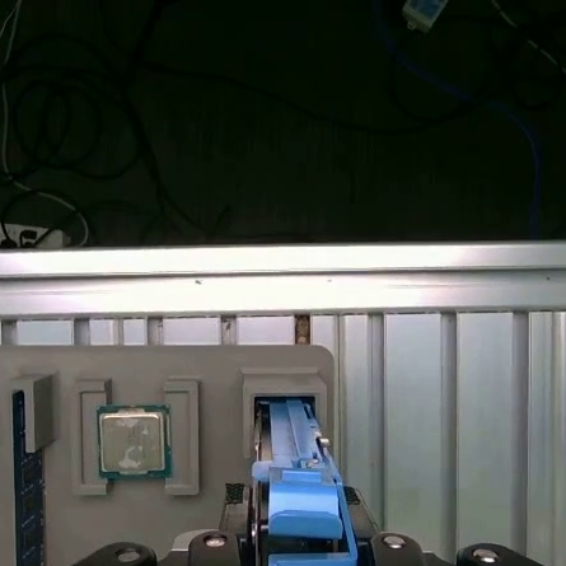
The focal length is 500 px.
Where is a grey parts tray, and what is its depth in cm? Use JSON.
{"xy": [140, 363], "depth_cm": 26.4}
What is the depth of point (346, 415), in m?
0.275
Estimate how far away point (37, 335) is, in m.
0.271
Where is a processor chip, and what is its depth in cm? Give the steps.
Location: (135, 440)
Endpoints: (133, 406), (134, 478)
Span in the image = √((134 - 133)² + (478 - 406)²) = 72 px
True span ≈ 3.6 cm
Distance = focal length · true span / span in the image = 500 · 3.6 / 72 = 25.0 cm
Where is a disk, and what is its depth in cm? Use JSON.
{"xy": [298, 489], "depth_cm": 12.9}
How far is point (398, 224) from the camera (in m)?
1.099
